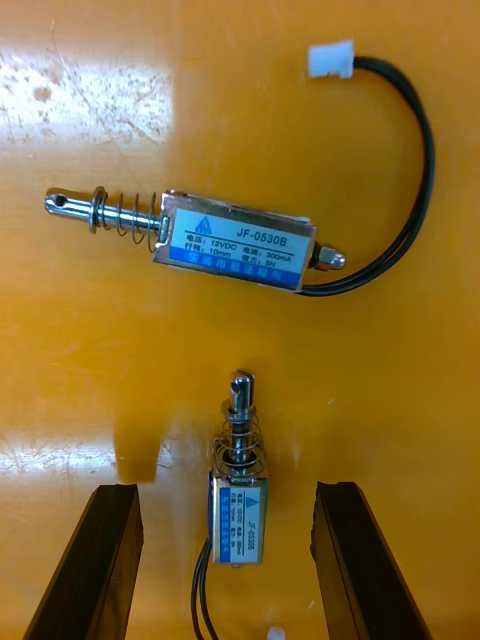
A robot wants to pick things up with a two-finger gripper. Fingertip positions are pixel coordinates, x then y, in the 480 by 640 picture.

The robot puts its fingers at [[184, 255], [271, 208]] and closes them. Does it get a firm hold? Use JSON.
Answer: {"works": false, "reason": "too_narrow"}

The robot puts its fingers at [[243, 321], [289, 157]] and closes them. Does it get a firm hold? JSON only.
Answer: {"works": true}

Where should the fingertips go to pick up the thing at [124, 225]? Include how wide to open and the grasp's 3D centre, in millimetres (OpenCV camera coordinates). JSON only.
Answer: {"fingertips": [[206, 312], [255, 143]], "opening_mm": 38, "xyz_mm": [0, -17, 86]}

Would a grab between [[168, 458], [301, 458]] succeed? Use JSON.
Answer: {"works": true}

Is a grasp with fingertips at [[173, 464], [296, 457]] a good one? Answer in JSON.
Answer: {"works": true}

